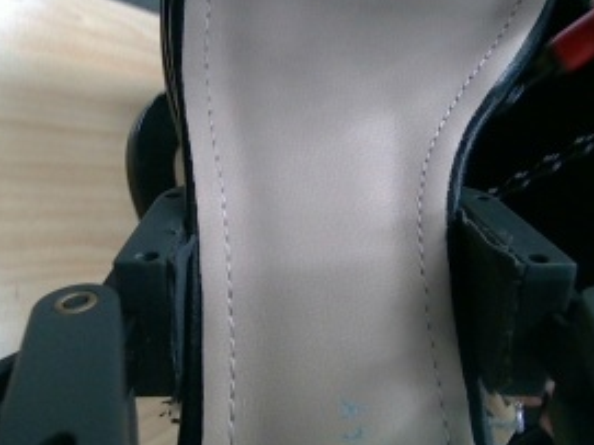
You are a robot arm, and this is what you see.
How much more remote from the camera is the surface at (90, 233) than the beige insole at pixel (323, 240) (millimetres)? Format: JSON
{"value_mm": 243}

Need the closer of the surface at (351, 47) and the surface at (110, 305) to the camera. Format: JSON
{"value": "surface at (110, 305)"}

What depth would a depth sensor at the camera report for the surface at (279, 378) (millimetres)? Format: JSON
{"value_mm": 83}

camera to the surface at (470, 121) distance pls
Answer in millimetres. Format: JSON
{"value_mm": 94}

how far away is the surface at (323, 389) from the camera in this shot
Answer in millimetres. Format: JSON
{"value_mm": 83}

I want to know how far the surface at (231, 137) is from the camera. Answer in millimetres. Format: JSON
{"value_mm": 93}

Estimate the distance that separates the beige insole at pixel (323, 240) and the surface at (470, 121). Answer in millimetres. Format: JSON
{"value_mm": 38}

